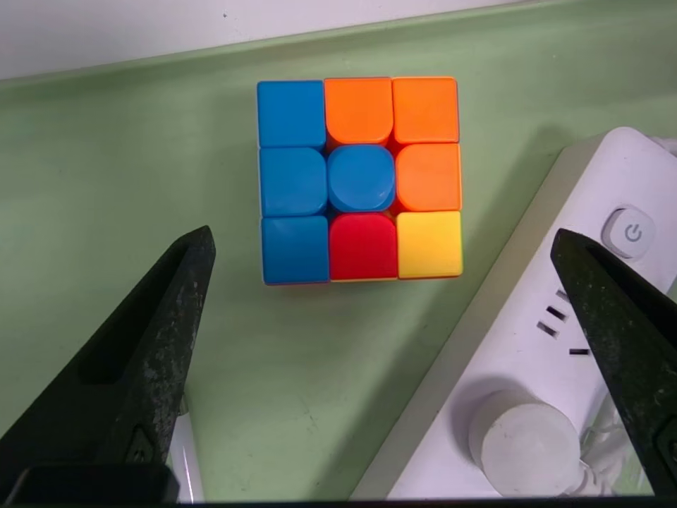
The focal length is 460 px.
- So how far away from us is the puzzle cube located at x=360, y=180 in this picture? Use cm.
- The camera is 12.5 cm from the puzzle cube located at x=360, y=180.
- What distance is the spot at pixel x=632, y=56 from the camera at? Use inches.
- Close to 7.5 in.
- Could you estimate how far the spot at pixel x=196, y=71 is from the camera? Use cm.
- The depth is 18.1 cm.
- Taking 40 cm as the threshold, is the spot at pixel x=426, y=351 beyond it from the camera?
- No
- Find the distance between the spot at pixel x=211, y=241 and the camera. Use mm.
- Maybe 125 mm.
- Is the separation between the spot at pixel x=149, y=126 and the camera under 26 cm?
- Yes
